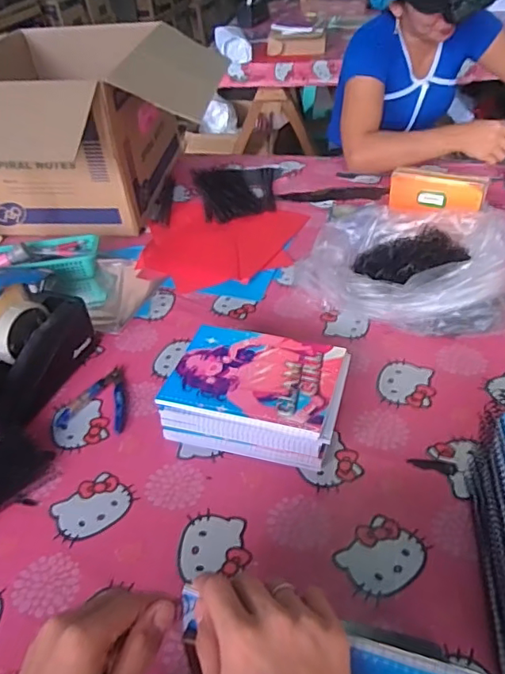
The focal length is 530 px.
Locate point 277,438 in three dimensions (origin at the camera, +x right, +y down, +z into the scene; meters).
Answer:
(0.028, 0.114, 0.596)

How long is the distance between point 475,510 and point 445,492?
0.119 ft

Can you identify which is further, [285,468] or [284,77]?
[284,77]

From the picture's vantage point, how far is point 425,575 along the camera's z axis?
52.7 cm

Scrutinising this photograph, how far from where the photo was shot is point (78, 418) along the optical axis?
0.710 meters

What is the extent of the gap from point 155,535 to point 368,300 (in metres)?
0.433

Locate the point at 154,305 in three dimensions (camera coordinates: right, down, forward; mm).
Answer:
(-164, -53, 895)

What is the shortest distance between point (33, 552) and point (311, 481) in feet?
1.028

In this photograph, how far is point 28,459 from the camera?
66.2cm

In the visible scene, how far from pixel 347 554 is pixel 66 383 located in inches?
17.50

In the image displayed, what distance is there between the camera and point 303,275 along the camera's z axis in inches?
35.44

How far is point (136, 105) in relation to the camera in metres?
1.035

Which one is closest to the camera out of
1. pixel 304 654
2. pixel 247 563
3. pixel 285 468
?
pixel 304 654

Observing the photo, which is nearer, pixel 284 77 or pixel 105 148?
pixel 105 148

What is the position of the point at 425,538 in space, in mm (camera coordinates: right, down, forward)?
(179, 209, 555)

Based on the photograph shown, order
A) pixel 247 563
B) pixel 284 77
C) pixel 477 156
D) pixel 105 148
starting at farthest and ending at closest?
pixel 284 77 → pixel 477 156 → pixel 105 148 → pixel 247 563

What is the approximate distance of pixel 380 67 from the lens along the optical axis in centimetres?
125.3

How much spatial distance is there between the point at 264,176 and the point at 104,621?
41.58 inches

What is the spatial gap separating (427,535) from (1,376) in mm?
545

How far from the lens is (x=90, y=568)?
55.6 centimetres

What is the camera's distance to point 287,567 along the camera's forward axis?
544mm

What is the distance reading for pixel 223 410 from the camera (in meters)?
0.612
